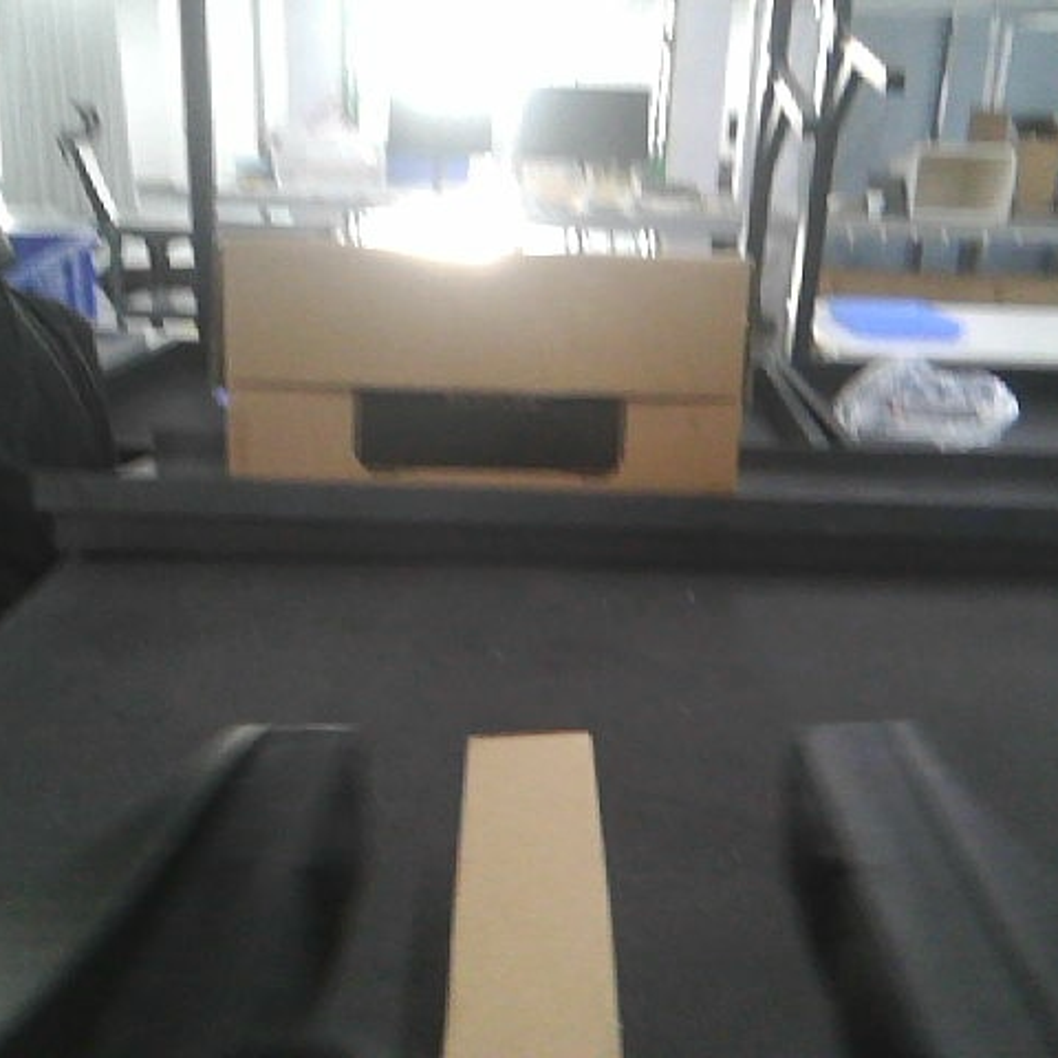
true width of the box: 197 mm
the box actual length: 456 mm
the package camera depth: 391 mm
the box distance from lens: 960 mm
